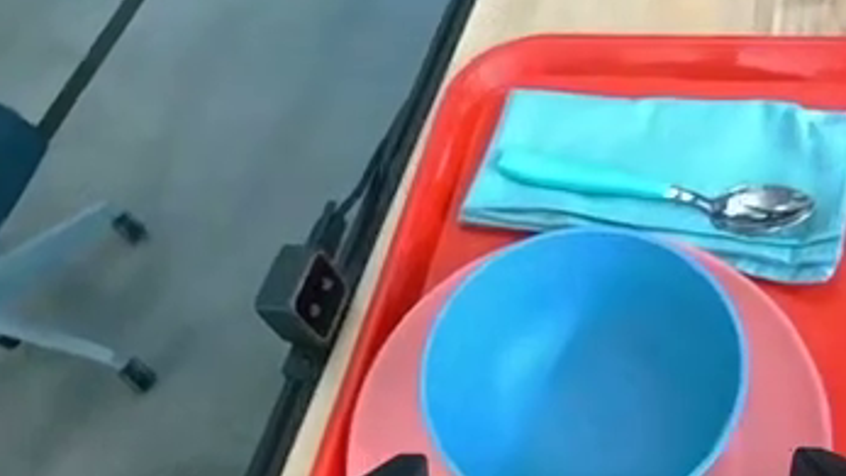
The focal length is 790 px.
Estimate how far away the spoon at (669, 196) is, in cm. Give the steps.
Physical size ≈ 19.1 cm
Opposite edges: (503, 174), (808, 216)
Apparent size = √((808 − 503)² + (216 − 174)²) = 308 px
Depth = focal length × physical size ÷ apparent size = 790 × 19.1 ÷ 308 = 49.0 cm
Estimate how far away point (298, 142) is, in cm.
182.7
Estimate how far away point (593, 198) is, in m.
0.50
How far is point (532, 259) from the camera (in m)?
0.42
